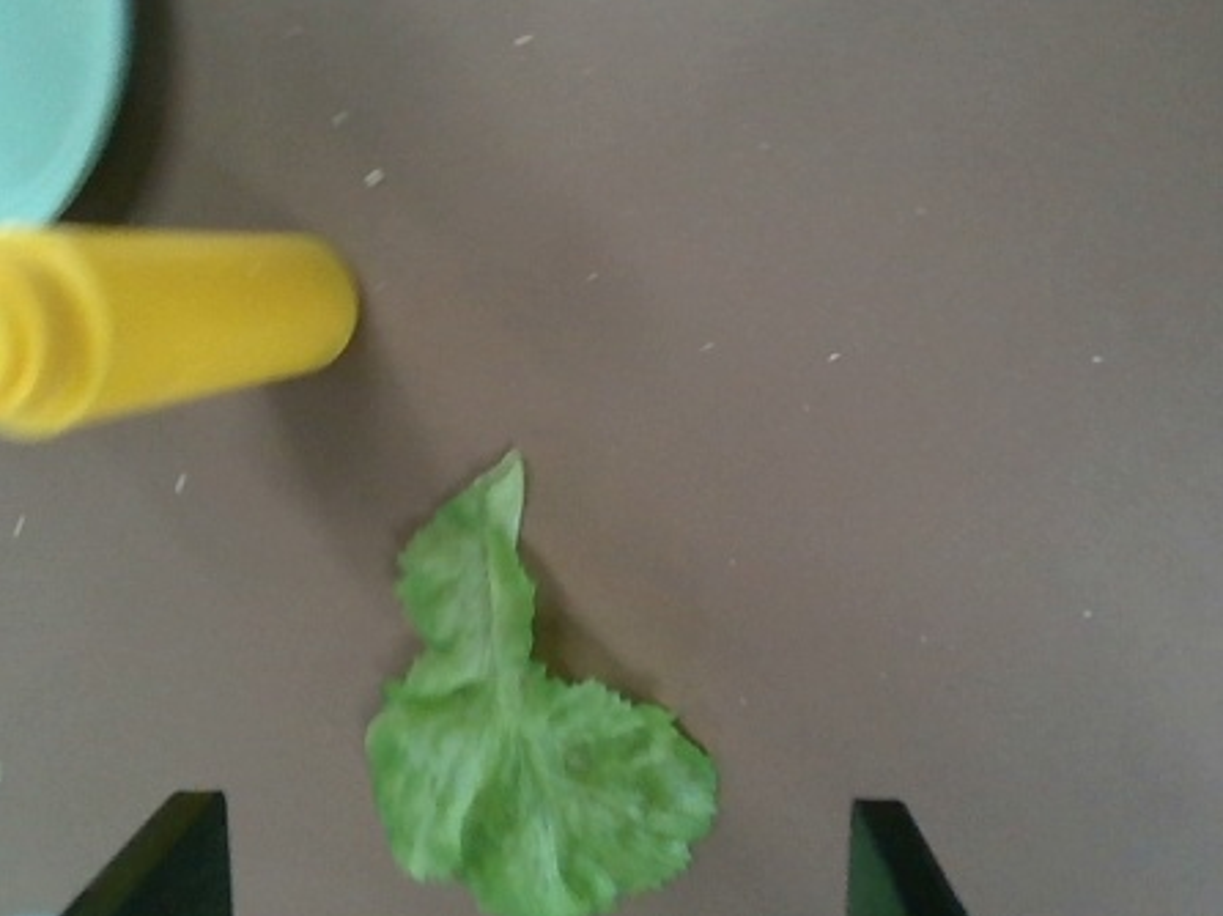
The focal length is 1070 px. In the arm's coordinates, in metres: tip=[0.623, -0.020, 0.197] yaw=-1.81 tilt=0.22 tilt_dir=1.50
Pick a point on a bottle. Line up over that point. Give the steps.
Bottle: pixel (122, 335)
Where the gripper would land: (705, 526)
Gap right in the picture ≈ -0.120 m
Gap up in the picture ≈ 0.071 m
Picture right, in the arm's axes = (cos(yaw), sin(yaw)) = (cos(-1.81), sin(-1.81)) = (-0.237, -0.972)
Picture up, in the arm's axes = (-sin(yaw), cos(yaw)) = (0.972, -0.237)
Move = gap right × picture right + gap up × picture up = -0.120 × (-0.237, -0.972) + 0.071 × (0.972, -0.237) = (0.097, 0.100) m
New position = tip + move = (0.623, -0.020) + (0.097, 0.100) = (0.720, 0.080) m
Distance to move = √(0.097² + 0.100²) = 0.139 m
Lined up before moving (within 0.02 m)? 0.139 ≥ 0.02, so no
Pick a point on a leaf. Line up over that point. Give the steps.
Leaf: pixel (527, 761)
Where the gripper would land: (705, 526)
Gap right in the picture ≈ -0.061 m
Gap up in the picture ≈ -0.086 m
Picture right, in the arm's axes = (cos(yaw), sin(yaw)) = (cos(-1.81), sin(-1.81)) = (-0.237, -0.972)
Picture up, in the arm's axes = (-sin(yaw), cos(yaw)) = (0.972, -0.237)
Move = gap right × picture right + gap up × picture up = -0.061 × (-0.237, -0.972) + (-0.086) × (0.972, -0.237) = (-0.069, 0.080) m
New position = tip + move = (0.623, -0.020) + (-0.069, 0.080) = (0.554, 0.060) m
Distance to move = √((-0.069)² + 0.080²) = 0.106 m
Lined up before moving (within 0.02 m)? 0.106 ≥ 0.02, so no
